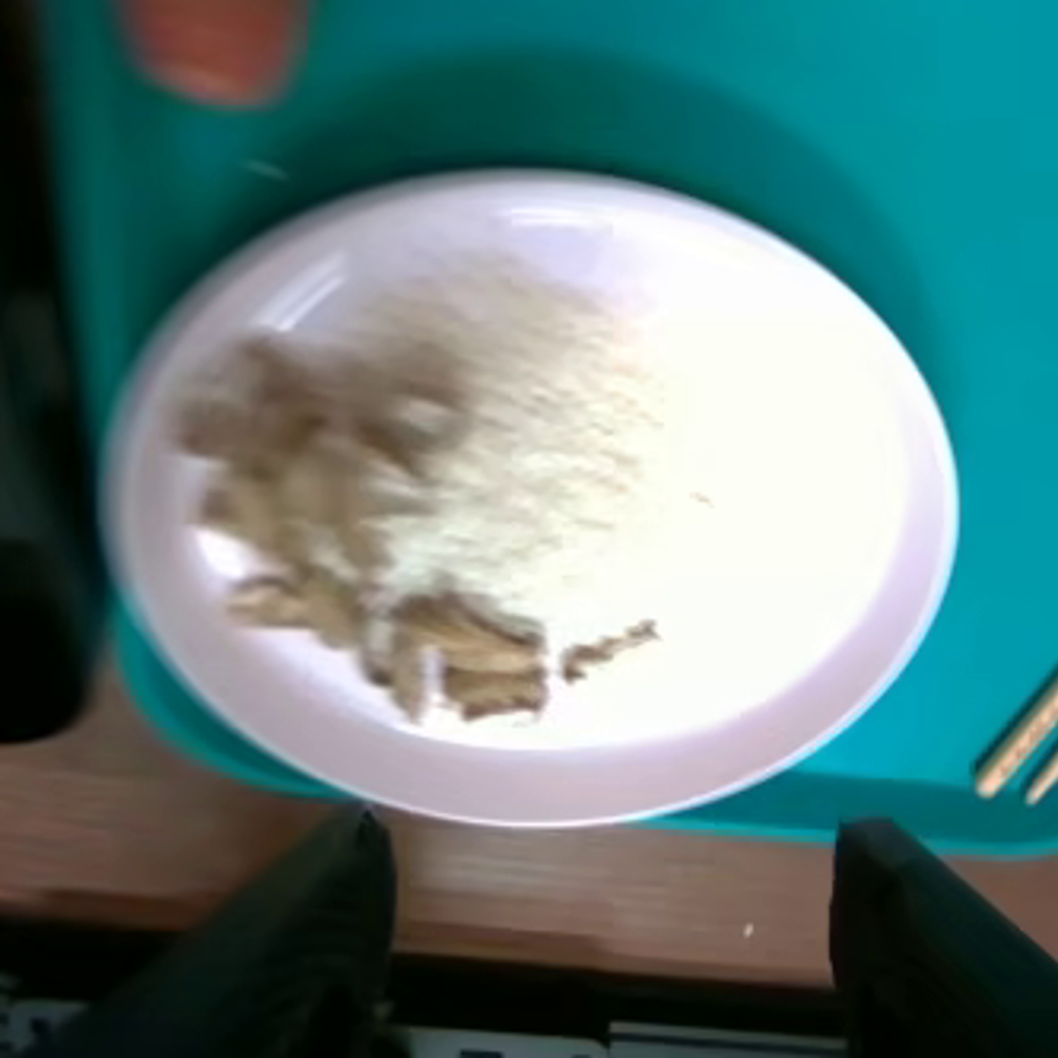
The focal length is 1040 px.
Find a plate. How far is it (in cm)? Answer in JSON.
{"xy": [808, 579], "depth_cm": 25.5}
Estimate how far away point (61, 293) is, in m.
0.209
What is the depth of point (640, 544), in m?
0.239
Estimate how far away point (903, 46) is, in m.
0.188
